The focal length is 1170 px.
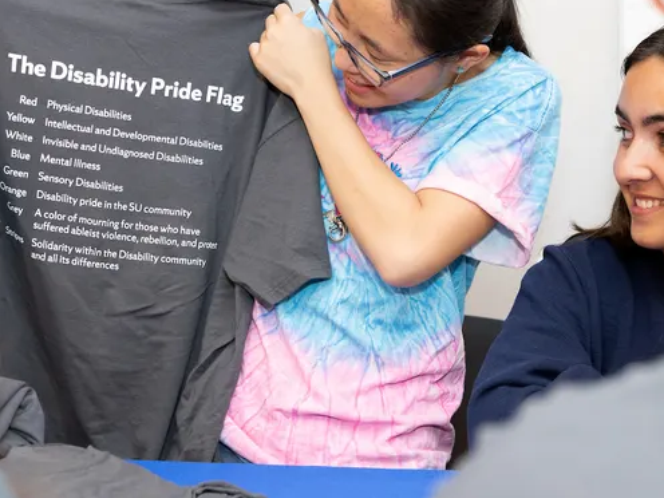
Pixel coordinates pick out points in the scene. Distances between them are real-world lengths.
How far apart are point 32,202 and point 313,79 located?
1.67 ft

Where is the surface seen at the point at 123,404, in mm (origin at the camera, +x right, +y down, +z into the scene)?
(-354, 264, 2002)

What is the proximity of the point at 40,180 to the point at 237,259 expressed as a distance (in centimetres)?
36

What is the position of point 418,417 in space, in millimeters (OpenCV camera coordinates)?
(138, 267, 1878)

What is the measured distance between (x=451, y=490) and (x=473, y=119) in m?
1.51

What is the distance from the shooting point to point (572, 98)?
296 cm

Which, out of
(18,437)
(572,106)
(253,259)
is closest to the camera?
(18,437)

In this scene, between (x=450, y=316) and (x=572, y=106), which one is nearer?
(x=450, y=316)

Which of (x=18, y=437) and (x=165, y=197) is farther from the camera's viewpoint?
(x=165, y=197)

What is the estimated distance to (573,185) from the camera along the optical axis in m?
3.00

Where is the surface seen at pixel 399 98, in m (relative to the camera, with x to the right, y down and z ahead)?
(0.12, -0.26, 1.99)

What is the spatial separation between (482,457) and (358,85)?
1.55 meters

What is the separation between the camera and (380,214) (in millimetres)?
1840

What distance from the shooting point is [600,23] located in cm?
289

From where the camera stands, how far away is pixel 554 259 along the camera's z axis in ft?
6.15

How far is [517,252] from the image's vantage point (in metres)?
1.96

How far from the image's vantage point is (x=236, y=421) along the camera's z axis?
193cm

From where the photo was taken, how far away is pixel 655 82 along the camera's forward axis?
1.74 meters

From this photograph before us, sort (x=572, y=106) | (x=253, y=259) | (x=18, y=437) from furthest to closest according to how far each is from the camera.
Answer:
(x=572, y=106) > (x=253, y=259) > (x=18, y=437)

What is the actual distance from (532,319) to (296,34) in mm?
616

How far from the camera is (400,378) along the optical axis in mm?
1862

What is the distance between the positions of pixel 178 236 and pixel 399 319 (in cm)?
40

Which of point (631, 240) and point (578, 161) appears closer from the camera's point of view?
point (631, 240)
